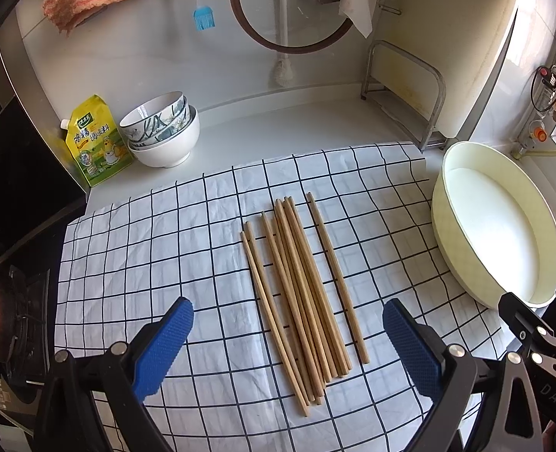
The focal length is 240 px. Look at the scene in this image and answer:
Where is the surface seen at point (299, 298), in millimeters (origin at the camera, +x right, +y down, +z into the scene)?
(24, 81, 256)

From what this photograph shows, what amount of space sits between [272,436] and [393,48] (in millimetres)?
619

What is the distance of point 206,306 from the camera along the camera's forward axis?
0.262 meters

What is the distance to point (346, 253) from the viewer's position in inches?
11.29

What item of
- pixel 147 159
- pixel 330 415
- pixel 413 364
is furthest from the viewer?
pixel 147 159

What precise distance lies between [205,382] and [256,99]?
49.2 cm

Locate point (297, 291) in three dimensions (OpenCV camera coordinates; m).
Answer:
(0.022, 0.075, 0.261)

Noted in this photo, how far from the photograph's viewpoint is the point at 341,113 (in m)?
0.453

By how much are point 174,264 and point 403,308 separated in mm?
282

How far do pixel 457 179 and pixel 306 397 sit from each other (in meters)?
0.395

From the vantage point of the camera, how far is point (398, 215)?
0.308 metres

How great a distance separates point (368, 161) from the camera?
0.345m

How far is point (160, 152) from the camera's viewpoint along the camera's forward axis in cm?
33.0

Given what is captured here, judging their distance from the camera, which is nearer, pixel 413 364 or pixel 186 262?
pixel 413 364

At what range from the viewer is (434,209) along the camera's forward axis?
275 mm

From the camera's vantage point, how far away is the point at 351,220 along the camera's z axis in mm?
311

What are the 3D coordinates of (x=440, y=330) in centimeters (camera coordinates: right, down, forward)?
(19.9, 12.7, 21.9)

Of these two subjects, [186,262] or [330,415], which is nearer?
[330,415]

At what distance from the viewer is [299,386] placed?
0.676 ft

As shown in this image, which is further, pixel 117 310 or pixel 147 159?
pixel 147 159

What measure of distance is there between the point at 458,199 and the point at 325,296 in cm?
26.2

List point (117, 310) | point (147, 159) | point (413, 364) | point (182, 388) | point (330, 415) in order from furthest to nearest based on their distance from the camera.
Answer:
point (147, 159) → point (117, 310) → point (182, 388) → point (330, 415) → point (413, 364)

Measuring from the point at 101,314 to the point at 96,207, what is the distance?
22.7 cm
